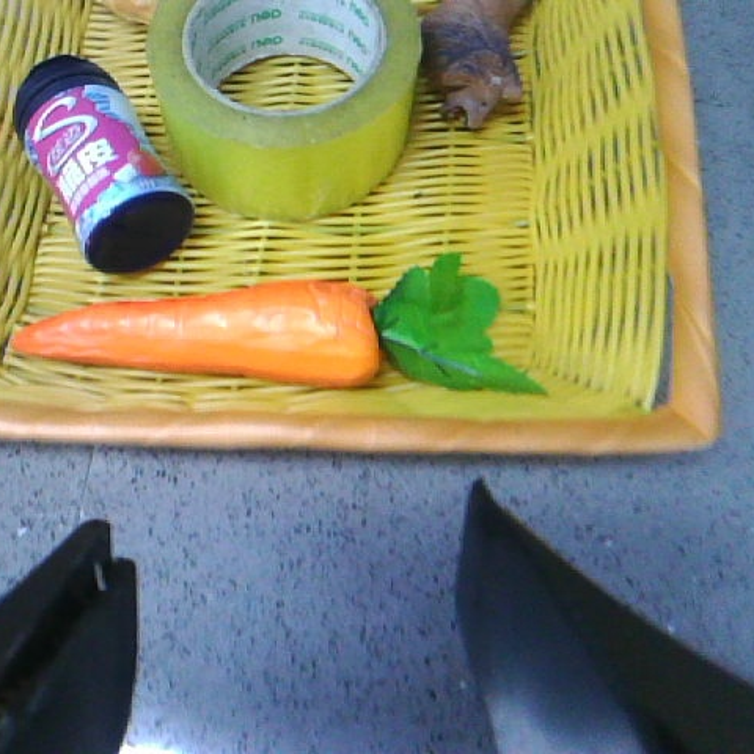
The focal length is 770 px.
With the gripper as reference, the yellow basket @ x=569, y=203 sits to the right.
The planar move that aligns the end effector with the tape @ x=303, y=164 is 0.2 in right and 1.4 in up.
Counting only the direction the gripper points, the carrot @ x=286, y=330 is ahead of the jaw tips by 6.4 in.
